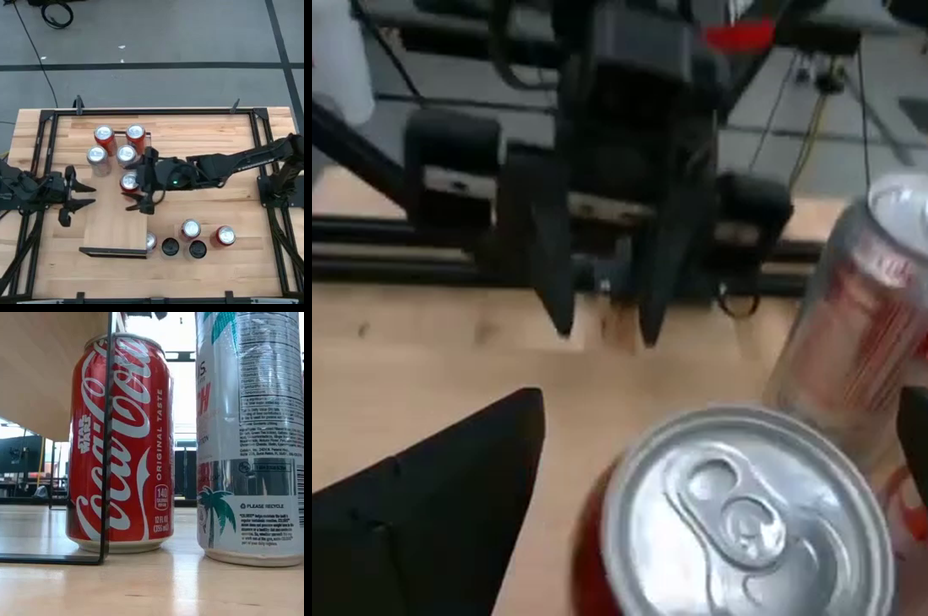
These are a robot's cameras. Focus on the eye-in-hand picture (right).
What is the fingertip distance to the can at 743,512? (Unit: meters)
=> about 0.039 m
